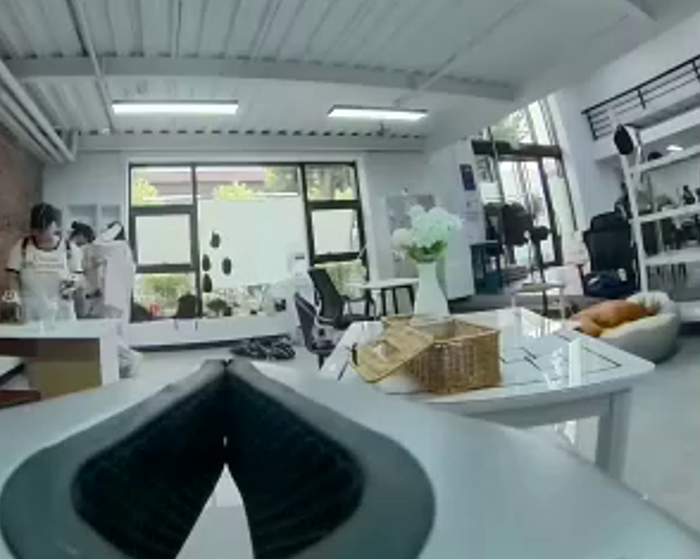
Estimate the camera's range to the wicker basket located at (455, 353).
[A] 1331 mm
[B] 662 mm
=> B
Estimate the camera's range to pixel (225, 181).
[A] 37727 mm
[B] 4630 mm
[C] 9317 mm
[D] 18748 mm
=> B
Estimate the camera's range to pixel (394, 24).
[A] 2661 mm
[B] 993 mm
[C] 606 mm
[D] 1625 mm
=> A
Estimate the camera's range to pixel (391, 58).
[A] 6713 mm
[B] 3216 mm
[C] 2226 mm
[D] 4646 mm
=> B
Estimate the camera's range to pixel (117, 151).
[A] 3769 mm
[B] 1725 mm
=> A
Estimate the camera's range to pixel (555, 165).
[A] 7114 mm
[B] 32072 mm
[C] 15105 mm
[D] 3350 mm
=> A
